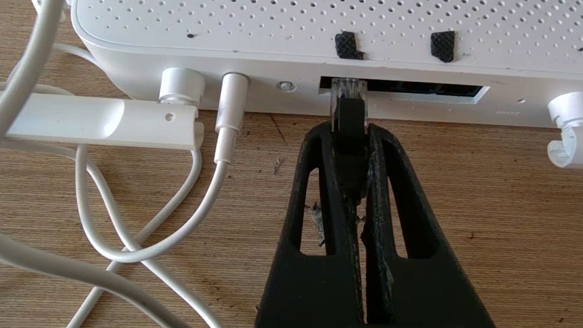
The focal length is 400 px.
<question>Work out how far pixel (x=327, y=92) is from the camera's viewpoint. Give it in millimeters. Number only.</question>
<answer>131</answer>
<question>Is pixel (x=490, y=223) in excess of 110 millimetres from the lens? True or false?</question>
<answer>true</answer>
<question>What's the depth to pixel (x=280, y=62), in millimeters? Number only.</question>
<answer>117</answer>
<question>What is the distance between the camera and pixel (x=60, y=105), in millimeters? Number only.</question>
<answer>120</answer>
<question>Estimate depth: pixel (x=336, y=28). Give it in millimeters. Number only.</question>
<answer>119</answer>
